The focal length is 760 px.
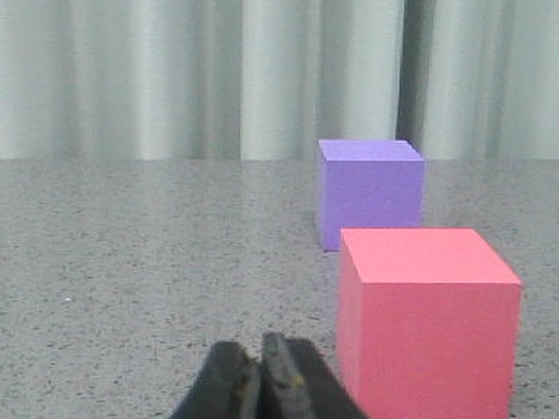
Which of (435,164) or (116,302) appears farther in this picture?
(435,164)

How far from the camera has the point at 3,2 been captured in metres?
0.660

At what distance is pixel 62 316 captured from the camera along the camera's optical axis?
1.265 feet

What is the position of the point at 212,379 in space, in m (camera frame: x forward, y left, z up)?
(0.103, 0.009, -0.023)

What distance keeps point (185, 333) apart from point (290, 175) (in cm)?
31.1

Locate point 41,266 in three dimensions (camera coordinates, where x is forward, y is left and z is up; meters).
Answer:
(0.451, 0.143, -0.034)

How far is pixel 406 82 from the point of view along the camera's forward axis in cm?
73.0

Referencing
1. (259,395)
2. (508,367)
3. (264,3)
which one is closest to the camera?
(259,395)

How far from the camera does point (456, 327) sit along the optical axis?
0.950 feet

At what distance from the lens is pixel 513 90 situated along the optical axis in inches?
29.48

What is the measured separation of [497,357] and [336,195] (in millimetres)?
196

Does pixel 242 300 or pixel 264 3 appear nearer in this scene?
pixel 242 300

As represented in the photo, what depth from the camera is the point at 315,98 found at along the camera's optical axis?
0.735 meters

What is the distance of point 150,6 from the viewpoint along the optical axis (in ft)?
2.193

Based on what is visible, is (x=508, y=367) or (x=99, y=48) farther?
(x=99, y=48)

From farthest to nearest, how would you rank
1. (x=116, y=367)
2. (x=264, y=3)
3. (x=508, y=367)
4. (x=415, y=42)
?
(x=415, y=42), (x=264, y=3), (x=116, y=367), (x=508, y=367)

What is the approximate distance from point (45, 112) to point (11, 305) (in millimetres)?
351

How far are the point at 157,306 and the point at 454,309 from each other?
6.81 inches

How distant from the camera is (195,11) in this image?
2.299 feet

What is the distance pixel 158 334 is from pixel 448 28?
1.480 ft

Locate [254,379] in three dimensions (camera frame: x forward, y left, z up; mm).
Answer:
(109, 4, -24)

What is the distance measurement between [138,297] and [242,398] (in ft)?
1.054

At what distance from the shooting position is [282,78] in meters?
0.706
